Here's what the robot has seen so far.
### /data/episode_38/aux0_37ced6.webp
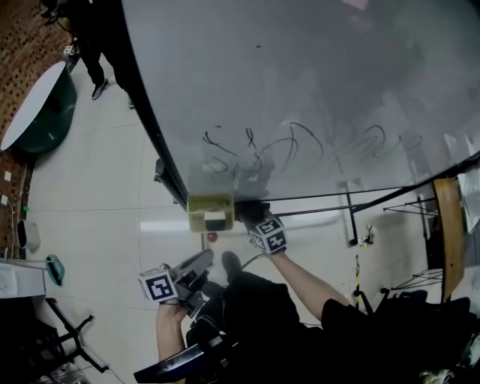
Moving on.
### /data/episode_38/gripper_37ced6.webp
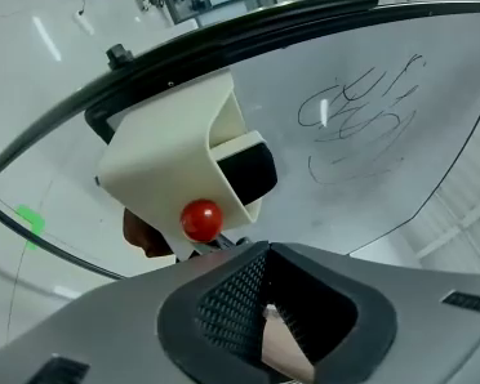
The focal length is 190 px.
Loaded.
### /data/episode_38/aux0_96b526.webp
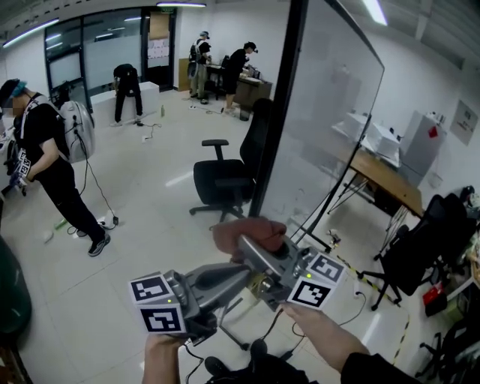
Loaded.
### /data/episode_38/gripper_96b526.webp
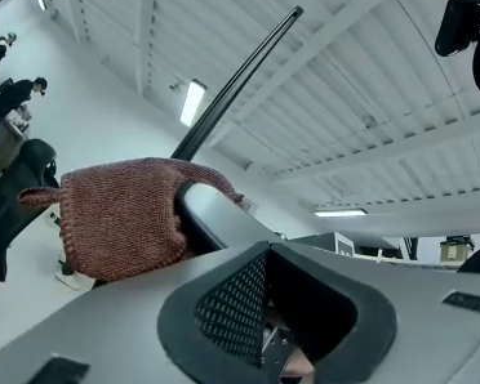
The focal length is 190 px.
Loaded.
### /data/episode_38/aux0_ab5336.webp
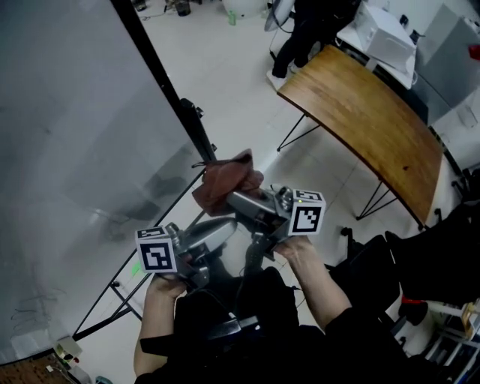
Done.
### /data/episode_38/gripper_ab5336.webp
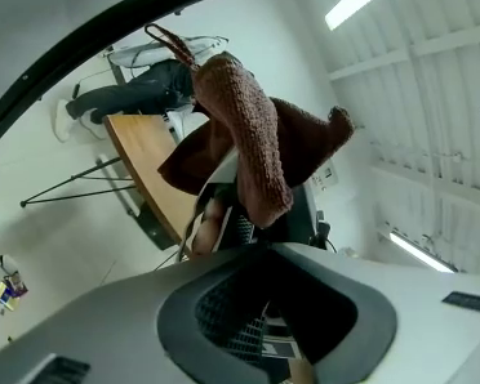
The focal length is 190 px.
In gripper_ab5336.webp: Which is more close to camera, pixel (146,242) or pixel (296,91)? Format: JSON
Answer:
{"answer": "pixel (146,242)"}
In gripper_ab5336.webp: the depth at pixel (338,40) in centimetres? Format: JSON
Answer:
{"answer_cm": 179.7}
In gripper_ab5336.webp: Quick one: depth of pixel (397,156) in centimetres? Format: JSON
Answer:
{"answer_cm": 209.0}
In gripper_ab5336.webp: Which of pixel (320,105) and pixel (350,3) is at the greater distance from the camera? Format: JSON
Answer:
{"answer": "pixel (320,105)"}
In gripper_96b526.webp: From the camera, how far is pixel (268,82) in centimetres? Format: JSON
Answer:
{"answer_cm": 179.8}
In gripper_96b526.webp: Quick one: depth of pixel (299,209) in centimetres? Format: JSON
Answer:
{"answer_cm": 454.1}
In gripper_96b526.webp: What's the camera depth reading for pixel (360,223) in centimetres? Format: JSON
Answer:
{"answer_cm": 390.5}
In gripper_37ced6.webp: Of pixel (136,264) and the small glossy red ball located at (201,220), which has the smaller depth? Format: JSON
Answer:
{"answer": "small glossy red ball located at (201,220)"}
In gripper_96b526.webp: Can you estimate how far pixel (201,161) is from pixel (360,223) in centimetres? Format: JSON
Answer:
{"answer_cm": 363.5}
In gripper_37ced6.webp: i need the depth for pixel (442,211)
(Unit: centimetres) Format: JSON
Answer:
{"answer_cm": 180.4}
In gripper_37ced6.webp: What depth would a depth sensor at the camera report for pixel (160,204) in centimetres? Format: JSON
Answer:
{"answer_cm": 14.2}
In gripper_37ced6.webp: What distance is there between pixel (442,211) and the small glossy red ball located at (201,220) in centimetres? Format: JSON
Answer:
{"answer_cm": 312.5}
